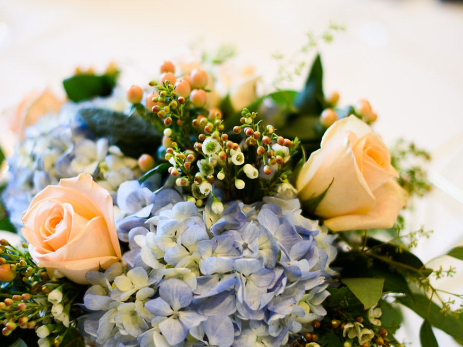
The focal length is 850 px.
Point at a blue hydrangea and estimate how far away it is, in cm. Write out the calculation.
Pixel: (208, 291)
Endpoints: (86, 317), (333, 257)
Apparent span = √((333 − 86)² + (317 − 257)²) = 254 px
Physical span ≈ 13.9 cm
Distance from the camera = focal length × physical span / apparent span = 850 × 13.9 / 254 = 46.5 cm
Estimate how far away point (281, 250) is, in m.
0.465
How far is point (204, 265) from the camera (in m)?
0.459
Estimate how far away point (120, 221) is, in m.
0.482
